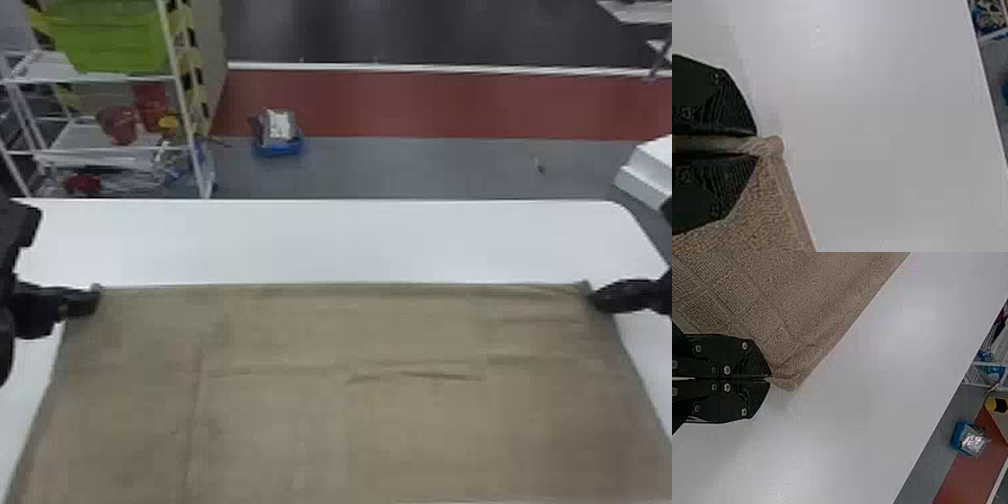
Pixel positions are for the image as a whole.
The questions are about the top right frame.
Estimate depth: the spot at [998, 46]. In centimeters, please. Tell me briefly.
Along the camera's viewing axis, the spot at [998, 46] is 172.2 centimeters out.
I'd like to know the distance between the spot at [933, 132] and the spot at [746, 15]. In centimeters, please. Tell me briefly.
Measured in 3D, the distance from the spot at [933, 132] to the spot at [746, 15] is 15.2 centimeters.
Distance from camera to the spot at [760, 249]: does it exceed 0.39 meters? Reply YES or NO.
NO.
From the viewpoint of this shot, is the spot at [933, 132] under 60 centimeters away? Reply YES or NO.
YES.
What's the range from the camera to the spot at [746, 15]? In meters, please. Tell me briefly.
In this image, the depth of the spot at [746, 15] is roughly 0.207 meters.
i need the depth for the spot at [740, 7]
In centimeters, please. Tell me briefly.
The spot at [740, 7] lies at roughly 20.6 centimeters from the camera.
